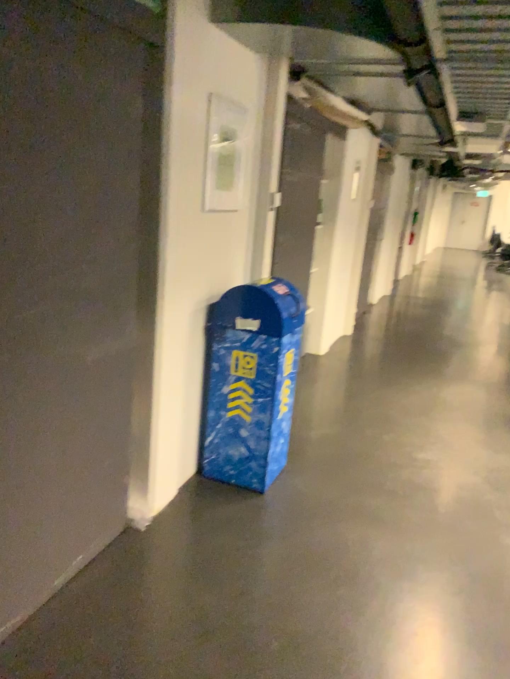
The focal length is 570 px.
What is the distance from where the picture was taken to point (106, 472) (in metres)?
2.39

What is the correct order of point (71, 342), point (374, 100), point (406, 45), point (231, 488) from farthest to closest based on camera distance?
1. point (374, 100)
2. point (231, 488)
3. point (406, 45)
4. point (71, 342)

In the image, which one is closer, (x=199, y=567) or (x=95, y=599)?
(x=95, y=599)

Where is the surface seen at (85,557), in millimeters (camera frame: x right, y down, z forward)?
(-686, 914, 2299)

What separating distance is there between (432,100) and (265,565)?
8.71ft

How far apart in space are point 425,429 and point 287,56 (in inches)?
103

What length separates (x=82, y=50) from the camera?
5.86 feet

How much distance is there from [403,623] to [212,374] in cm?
140

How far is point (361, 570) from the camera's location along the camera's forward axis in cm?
242

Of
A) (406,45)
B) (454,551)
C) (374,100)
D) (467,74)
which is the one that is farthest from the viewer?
(374,100)

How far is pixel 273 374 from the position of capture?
2846 millimetres

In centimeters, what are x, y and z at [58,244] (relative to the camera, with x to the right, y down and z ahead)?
(-64, -29, 184)

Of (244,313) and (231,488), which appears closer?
(244,313)

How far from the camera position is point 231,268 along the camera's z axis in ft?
10.4

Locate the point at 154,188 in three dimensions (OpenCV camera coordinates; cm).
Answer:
(-41, -60, 235)

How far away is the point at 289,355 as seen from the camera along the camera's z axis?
3.05 metres

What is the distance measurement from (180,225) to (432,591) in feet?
6.21

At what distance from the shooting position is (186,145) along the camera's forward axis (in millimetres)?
2453

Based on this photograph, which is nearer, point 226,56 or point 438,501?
point 226,56

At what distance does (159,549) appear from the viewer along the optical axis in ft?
8.01

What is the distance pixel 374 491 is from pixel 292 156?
7.77 ft

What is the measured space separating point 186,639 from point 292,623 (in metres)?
0.39

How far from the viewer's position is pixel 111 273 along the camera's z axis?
7.18ft
